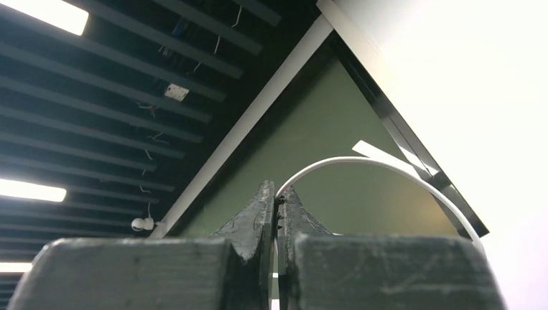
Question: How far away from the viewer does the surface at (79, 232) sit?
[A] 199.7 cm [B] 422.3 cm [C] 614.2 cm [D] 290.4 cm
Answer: [A]

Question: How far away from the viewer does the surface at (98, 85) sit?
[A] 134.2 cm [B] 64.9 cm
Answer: [A]

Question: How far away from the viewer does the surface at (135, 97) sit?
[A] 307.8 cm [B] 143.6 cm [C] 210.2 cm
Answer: [B]

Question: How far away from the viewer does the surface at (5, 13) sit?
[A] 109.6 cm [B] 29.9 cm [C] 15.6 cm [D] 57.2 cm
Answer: [A]

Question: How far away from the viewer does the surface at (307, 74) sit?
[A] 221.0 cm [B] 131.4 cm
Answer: [B]

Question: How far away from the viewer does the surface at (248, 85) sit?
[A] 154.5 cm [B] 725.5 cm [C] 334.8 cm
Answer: [A]

